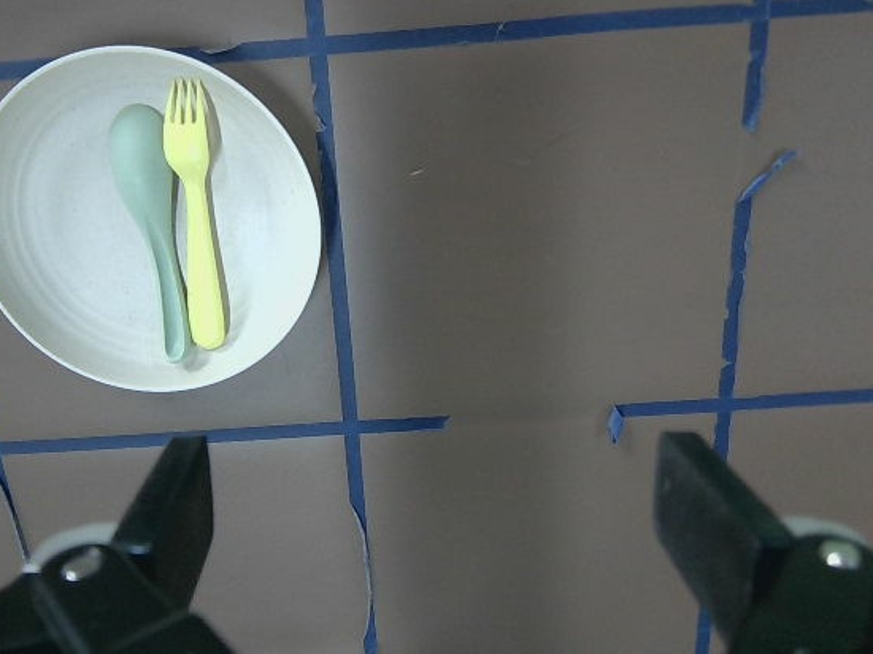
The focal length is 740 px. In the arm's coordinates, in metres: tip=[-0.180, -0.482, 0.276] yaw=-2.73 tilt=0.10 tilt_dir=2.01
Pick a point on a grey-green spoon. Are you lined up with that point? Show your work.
Grey-green spoon: at (145, 178)
Spot straight below the gripper: (406, 191)
Error right in the picture ≈ -0.146 m
Error up in the picture ≈ 0.013 m
Picture right, in the arm's axes = (cos(yaw), sin(yaw)) = (cos(-2.73), sin(-2.73)) = (-0.916, -0.400)
Picture up, in the arm's axes = (-sin(yaw), cos(yaw)) = (0.400, -0.916)
Move = error right * picture right + error up * picture up = -0.146 * (-0.916, -0.400) + 0.013 * (0.400, -0.916) = (0.139, 0.046) m
Goal = tip + move = (-0.180, -0.482) + (0.139, 0.046) = (-0.041, -0.436) m
Distance to move = sqrt(0.139^2 + 0.046^2) = 0.146 m
Lined up (within 0.02 m)? 0.146 >= 0.02, so no
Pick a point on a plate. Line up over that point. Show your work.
Plate: at (64, 257)
Spot straight below the gripper: (406, 191)
Error right in the picture ≈ -0.204 m
Error up in the picture ≈ -0.034 m
Picture right, in the arm's axes = (cos(yaw), sin(yaw)) = (cos(-2.73), sin(-2.73)) = (-0.916, -0.400)
Picture up, in the arm's axes = (-sin(yaw), cos(yaw)) = (0.400, -0.916)
Move = error right * picture right + error up * picture up = -0.204 * (-0.916, -0.400) + (-0.034) * (0.400, -0.916) = (0.173, 0.113) m
Goal = tip + move = (-0.180, -0.482) + (0.173, 0.113) = (-0.007, -0.369) m
Distance to move = sqrt(0.173^2 + 0.113^2) = 0.207 m
Lined up to begin with (within 0.02 m)? 0.207 >= 0.02, so no
